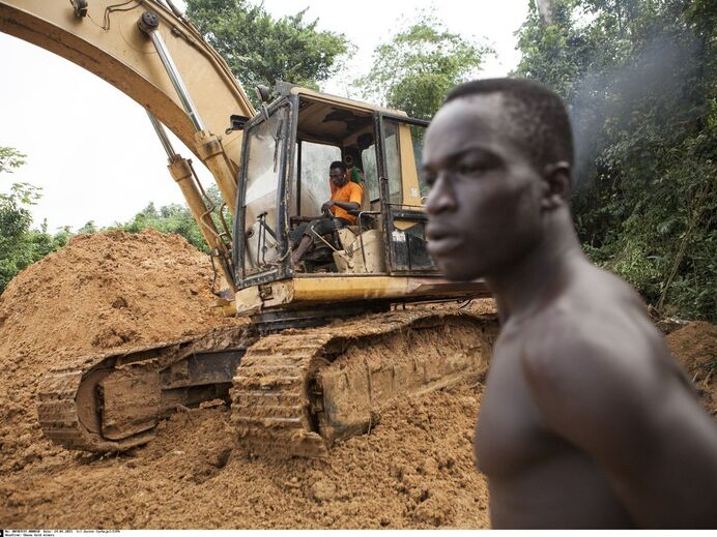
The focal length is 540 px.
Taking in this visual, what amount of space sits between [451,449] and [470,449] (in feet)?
0.51

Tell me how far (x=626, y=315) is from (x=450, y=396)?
157 inches

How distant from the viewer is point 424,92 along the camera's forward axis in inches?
663

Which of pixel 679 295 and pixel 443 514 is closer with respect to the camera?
pixel 443 514

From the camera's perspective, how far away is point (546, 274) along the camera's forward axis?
0.90 meters

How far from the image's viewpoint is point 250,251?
4.66 metres

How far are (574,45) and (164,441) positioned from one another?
434 inches

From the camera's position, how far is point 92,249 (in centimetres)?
1010

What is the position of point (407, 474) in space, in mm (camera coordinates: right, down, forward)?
(309, 1292, 3397)

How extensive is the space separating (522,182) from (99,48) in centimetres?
504

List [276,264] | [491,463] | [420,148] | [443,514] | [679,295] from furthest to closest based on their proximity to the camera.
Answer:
[679,295], [420,148], [276,264], [443,514], [491,463]

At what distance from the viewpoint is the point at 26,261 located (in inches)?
497

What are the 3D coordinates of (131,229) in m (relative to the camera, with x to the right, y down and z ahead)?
(-6.32, -1.10, 15.16)

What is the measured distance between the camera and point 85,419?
4.48 m

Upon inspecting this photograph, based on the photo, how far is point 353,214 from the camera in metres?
4.65

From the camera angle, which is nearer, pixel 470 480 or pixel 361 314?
pixel 470 480

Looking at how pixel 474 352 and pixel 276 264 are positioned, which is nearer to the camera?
pixel 276 264

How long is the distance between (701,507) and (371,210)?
4.26 metres

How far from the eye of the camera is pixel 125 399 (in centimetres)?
473

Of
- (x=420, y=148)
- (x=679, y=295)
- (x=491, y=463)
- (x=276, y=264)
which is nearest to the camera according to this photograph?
(x=491, y=463)

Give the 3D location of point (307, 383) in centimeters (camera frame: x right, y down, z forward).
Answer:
(-33, 74, 352)

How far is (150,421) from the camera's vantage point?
16.1 feet

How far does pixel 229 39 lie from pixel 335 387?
15478 millimetres
